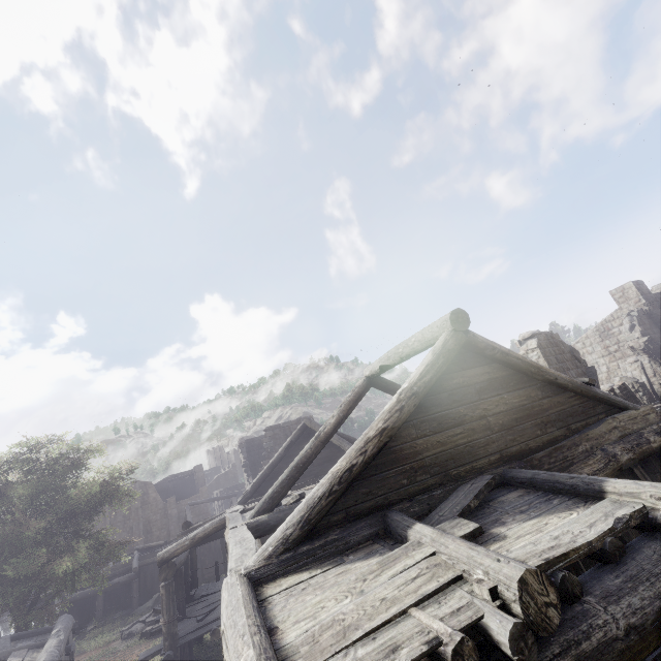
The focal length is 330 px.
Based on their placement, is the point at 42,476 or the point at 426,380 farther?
the point at 42,476

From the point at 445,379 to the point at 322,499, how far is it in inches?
117

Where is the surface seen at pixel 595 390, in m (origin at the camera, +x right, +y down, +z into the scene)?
(5.54, 1.26, 6.91)

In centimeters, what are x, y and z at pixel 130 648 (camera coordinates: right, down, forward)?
(-1111, 1766, 1838)

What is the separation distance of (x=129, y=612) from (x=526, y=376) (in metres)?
33.3

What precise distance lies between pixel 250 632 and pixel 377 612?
3.71ft

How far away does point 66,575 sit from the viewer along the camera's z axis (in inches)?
527

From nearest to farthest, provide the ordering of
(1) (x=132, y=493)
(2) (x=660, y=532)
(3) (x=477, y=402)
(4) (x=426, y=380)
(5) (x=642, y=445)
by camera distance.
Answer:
1. (2) (x=660, y=532)
2. (4) (x=426, y=380)
3. (3) (x=477, y=402)
4. (5) (x=642, y=445)
5. (1) (x=132, y=493)

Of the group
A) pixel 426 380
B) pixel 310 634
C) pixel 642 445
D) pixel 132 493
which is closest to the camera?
pixel 310 634

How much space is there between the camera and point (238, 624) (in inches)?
122

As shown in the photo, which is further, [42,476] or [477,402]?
[42,476]

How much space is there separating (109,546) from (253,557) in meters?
16.4

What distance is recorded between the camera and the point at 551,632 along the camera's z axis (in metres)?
2.63

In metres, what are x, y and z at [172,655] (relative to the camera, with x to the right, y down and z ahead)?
(-4.83, 9.95, 10.12)

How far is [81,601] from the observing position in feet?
84.3

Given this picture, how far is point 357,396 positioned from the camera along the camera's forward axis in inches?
403

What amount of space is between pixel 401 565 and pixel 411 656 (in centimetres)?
110

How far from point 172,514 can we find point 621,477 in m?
63.1

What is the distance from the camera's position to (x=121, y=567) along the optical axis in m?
27.5

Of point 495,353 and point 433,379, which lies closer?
point 433,379

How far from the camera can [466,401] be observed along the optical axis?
5961mm

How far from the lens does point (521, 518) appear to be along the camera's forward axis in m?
4.10

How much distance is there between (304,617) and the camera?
318cm
